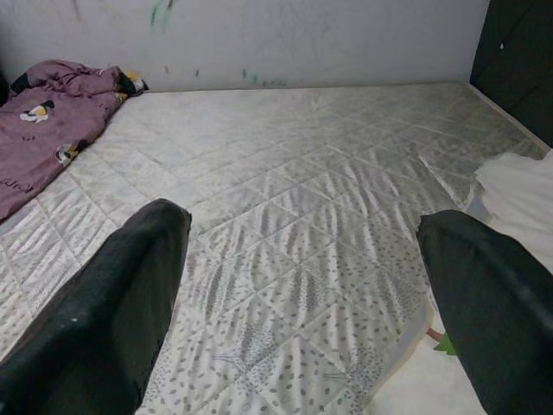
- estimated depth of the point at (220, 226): 71.0 centimeters.
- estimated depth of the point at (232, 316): 53.9 centimeters.
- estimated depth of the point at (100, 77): 128.9 centimeters.
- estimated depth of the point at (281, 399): 43.8 centimeters.
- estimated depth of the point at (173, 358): 48.9 centimeters.
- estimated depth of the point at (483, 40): 116.1 centimeters.
